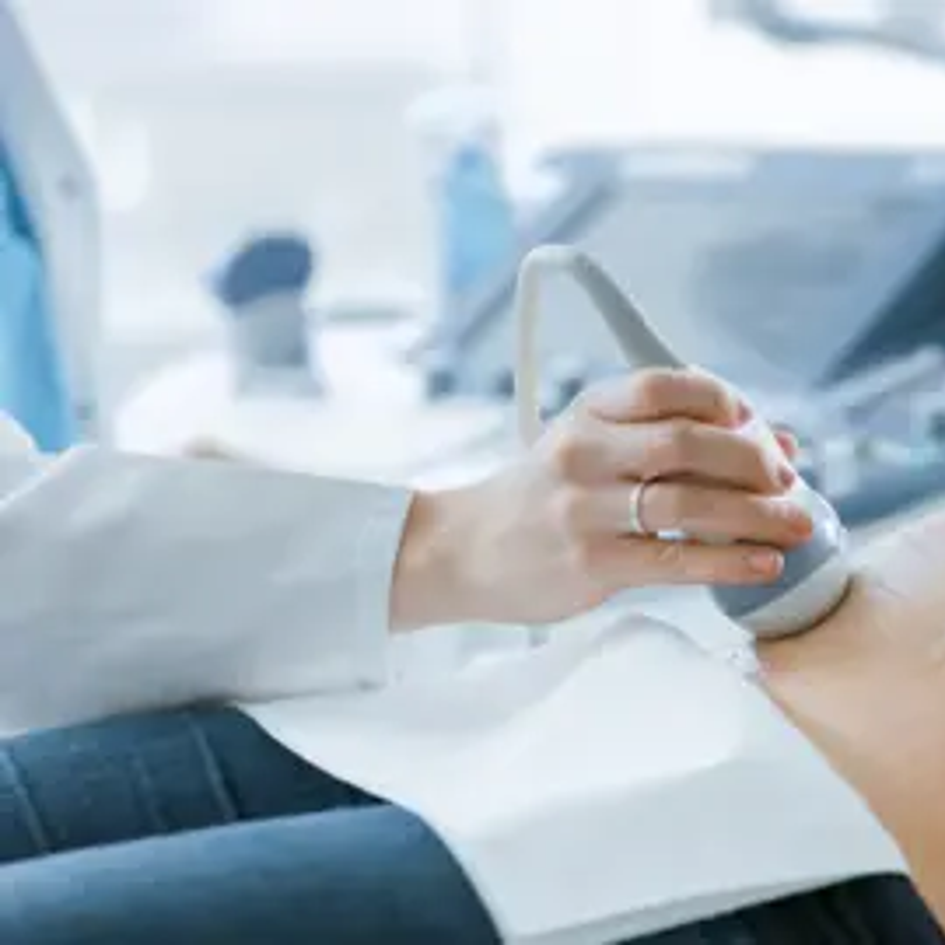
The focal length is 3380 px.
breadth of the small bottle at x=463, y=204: 6 cm
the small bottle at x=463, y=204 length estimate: 20 cm
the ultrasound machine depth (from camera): 207 cm
